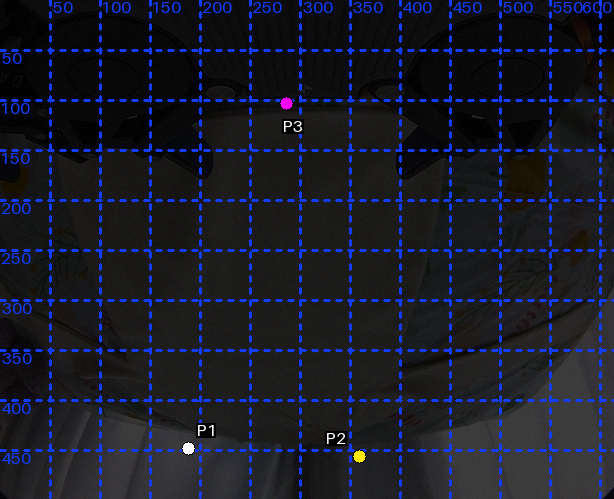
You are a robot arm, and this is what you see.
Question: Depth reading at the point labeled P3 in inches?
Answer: 7.9 in.

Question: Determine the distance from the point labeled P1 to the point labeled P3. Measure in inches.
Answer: 28.3 in.

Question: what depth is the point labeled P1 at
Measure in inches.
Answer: 20.3 in.

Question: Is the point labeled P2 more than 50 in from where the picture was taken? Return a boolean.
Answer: False

